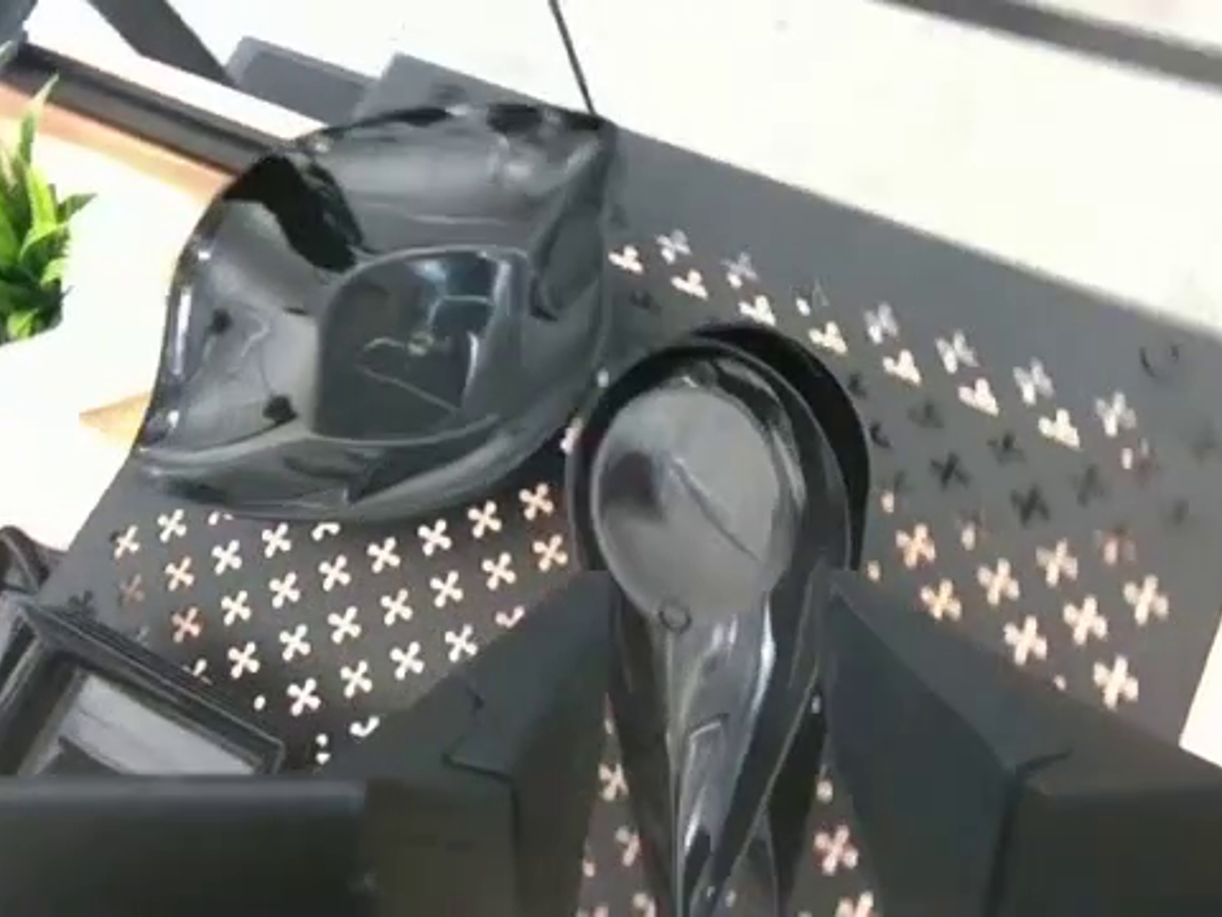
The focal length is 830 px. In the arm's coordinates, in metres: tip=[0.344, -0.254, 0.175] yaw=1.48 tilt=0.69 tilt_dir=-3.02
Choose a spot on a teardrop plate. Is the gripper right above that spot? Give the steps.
Teardrop plate: pixel (709, 551)
Spot straight below the gripper: (730, 619)
Error right in the image ≈ -0.003 m
Error up in the image ≈ 0.011 m
Image right, in the arm's axes = (cos(yaw), sin(yaw)) = (cos(1.48), sin(1.48)) = (0.091, 0.996)
Image up, in the arm's axes = (-sin(yaw), cos(yaw)) = (-0.996, 0.091)
Move = error right * image right + error up * image up = -0.003 * (0.091, 0.996) + 0.011 * (-0.996, 0.091) = (-0.011, -0.002) m
Goal = tip + move = (0.344, -0.254) + (-0.011, -0.002) = (0.333, -0.256) m
Distance to move = sqrt((-0.011)^2 + (-0.002)^2) = 0.011 m
Lined up (within 0.02 m)? 0.011 < 0.02, so yes
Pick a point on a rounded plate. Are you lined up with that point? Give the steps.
Rounded plate: pixel (398, 291)
Spot straight below the gripper: (730, 619)
Error right in the image ≈ -0.062 m
Error up in the image ≈ 0.064 m
Image right, in the arm's axes = (cos(yaw), sin(yaw)) = (cos(1.48), sin(1.48)) = (0.091, 0.996)
Image up, in the arm's axes = (-sin(yaw), cos(yaw)) = (-0.996, 0.091)
Move = error right * image right + error up * image up = -0.062 * (0.091, 0.996) + 0.064 * (-0.996, 0.091) = (-0.069, -0.056) m
Goal = tip + move = (0.344, -0.254) + (-0.069, -0.056) = (0.275, -0.310) m
Distance to move = sqrt((-0.069)^2 + (-0.056)^2) = 0.089 m
Lined up (within 0.02 m)? 0.089 >= 0.02, so no
